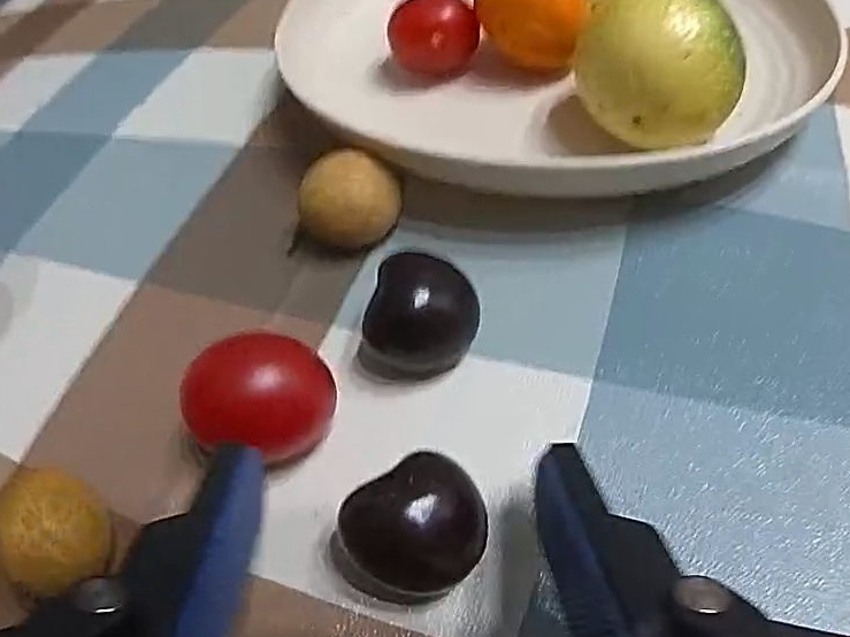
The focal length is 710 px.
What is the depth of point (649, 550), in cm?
8.9
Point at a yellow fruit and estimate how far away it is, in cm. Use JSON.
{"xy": [51, 528], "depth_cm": 13.0}
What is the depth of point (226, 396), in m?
0.144
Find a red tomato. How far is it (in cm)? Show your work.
Position in the image: (434, 30)
Endpoints: (388, 33), (480, 33)
Apparent size = 480 − 388 = 92 px
Real size ≈ 3.2 cm
Depth = focal length × real size ÷ apparent size = 710 × 3.2 ÷ 92 = 24.7 cm
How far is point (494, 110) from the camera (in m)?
0.230
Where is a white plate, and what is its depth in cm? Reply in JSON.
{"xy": [491, 128], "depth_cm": 22.3}
